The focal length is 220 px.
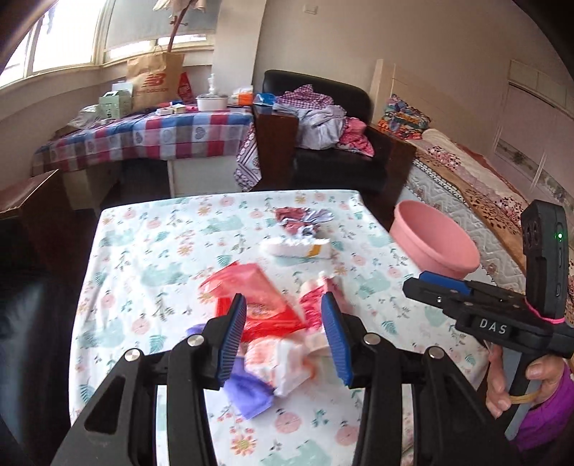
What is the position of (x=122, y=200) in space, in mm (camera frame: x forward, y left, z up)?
(1114, 1045, 281)

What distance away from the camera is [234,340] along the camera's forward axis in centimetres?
8.9

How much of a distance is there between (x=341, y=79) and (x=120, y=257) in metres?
1.789

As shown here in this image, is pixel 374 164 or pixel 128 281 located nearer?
pixel 128 281

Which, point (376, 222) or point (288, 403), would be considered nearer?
point (288, 403)

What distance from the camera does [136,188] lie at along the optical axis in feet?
4.041

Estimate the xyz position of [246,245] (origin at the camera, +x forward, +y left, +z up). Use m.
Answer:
(0.314, 0.056, -0.002)

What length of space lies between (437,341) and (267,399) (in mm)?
232

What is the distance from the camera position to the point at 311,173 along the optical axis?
3.338 ft

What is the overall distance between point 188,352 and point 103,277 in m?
0.259

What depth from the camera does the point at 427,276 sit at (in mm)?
197

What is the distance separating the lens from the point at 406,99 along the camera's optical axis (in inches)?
52.00

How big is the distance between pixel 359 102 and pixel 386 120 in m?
0.254

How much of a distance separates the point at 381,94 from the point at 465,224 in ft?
3.854

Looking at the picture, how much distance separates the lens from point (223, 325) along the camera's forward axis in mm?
88

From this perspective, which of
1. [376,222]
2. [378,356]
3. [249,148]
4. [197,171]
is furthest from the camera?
[197,171]

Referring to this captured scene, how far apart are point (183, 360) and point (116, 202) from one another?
1.484m

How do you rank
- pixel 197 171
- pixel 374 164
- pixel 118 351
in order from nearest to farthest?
pixel 118 351
pixel 197 171
pixel 374 164

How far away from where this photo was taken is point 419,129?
1300 millimetres

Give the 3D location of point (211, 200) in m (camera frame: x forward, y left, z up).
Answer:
(0.367, 0.129, 0.077)

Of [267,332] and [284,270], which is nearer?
[267,332]

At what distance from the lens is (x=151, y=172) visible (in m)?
1.327

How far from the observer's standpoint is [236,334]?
0.094 m
